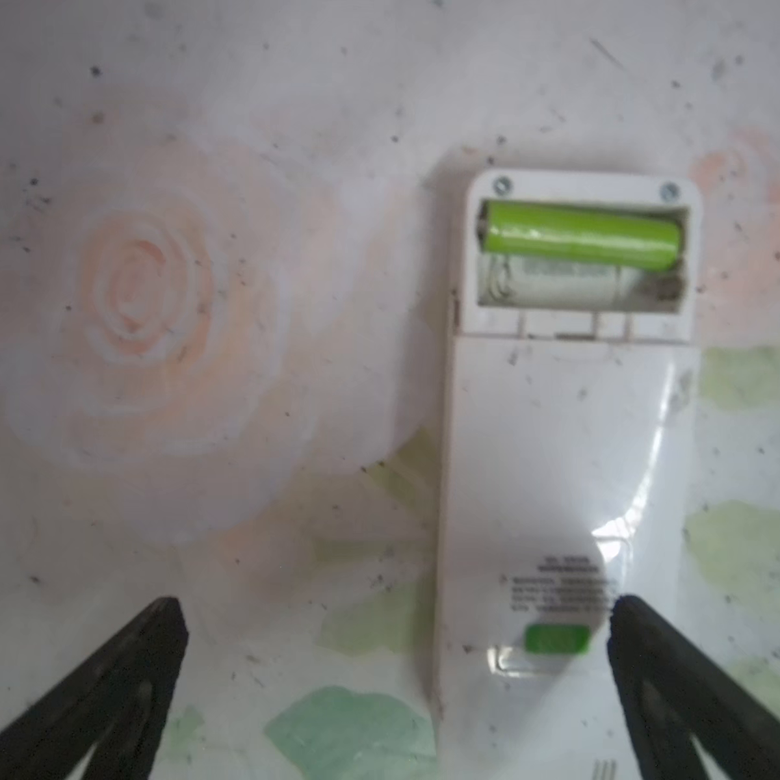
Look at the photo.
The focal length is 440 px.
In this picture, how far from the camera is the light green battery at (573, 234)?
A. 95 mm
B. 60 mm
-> A
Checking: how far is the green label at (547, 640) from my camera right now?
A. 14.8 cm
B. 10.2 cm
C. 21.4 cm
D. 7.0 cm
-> B
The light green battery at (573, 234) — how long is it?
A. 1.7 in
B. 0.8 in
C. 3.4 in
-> A
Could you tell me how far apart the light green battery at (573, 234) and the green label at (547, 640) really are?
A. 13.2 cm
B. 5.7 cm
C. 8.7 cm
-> C
